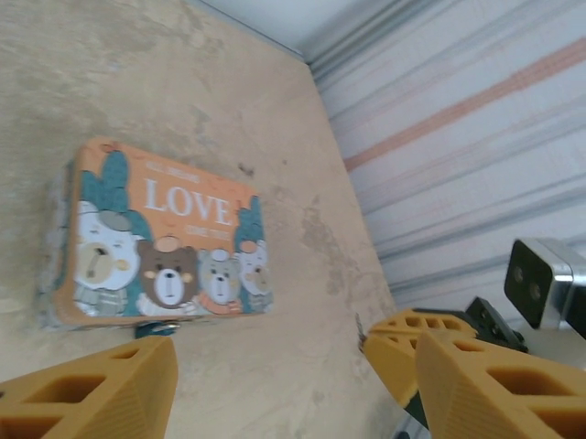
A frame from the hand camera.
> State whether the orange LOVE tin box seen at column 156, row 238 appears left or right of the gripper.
The orange LOVE tin box? left.
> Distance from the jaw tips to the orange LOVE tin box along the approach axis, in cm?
Close to 16.0 cm.
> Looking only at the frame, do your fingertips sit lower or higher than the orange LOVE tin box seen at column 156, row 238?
In the frame, the fingertips appear lower than the orange LOVE tin box seen at column 156, row 238.
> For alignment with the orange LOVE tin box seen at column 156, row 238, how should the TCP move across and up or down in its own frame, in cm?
You'd move 10.1 cm to the left and 5.8 cm down.
